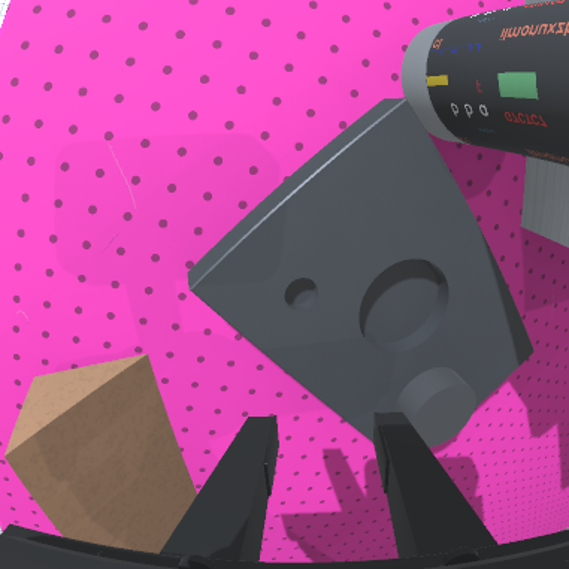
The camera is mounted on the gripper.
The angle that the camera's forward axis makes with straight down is 27 degrees.
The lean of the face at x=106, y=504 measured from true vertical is 48 degrees.
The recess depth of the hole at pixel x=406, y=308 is 0.7 centimeters.
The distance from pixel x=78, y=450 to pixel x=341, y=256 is 10.3 centimeters.
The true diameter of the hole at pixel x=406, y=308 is 3.6 centimeters.
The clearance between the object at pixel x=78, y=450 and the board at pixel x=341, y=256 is 3.1 centimeters.
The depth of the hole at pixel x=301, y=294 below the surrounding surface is 0.4 centimeters.
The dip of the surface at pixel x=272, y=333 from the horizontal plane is 0 degrees.
